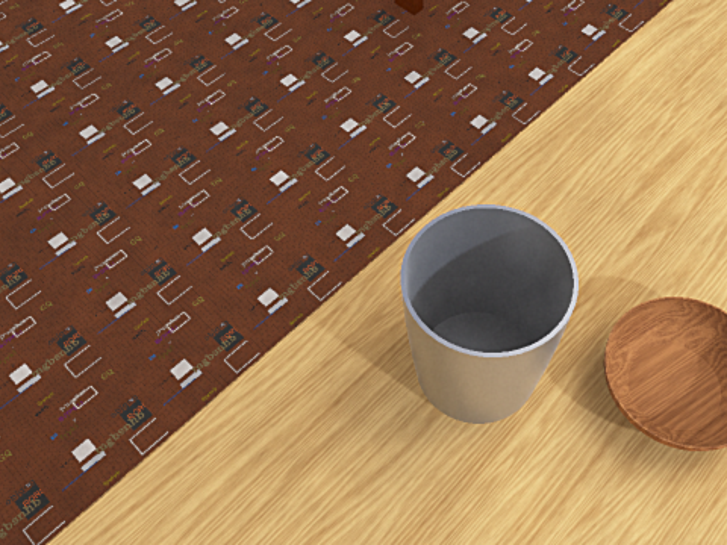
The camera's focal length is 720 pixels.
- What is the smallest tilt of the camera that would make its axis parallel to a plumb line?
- 31°.
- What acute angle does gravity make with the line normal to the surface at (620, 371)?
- 39°.
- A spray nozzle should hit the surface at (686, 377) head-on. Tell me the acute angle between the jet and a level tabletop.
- 90°.
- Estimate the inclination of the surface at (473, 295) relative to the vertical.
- 4°.
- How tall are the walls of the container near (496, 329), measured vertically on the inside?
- 4.0 inches.
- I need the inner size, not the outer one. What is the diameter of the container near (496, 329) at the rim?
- 3.2 inches.
